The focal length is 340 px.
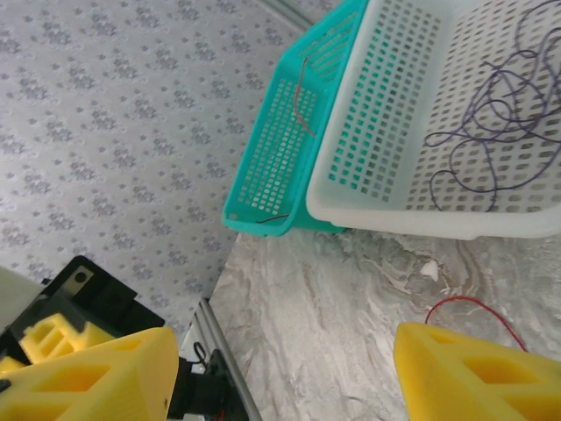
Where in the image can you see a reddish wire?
[295,103]

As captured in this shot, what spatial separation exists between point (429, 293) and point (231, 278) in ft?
1.635

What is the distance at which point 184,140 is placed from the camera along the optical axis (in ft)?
2.564

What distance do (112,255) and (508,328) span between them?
75.5 centimetres

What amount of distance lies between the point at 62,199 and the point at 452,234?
2.476ft

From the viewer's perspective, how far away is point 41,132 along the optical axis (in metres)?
0.674

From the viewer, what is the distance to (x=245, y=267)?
708 mm

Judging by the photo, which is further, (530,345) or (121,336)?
(530,345)

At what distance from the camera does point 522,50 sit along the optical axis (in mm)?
326

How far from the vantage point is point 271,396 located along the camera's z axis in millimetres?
479

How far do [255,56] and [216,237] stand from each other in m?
0.445

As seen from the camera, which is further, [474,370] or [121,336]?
[121,336]

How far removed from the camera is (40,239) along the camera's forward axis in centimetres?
70.9

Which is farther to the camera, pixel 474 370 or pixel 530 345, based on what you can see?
pixel 530 345

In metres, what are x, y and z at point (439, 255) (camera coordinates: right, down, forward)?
(0.154, 0.044, 0.332)

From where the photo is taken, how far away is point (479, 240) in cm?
30.4

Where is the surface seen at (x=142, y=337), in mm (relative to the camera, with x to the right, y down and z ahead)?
(-34, 31, 83)

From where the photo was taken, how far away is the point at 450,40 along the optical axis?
0.416 m
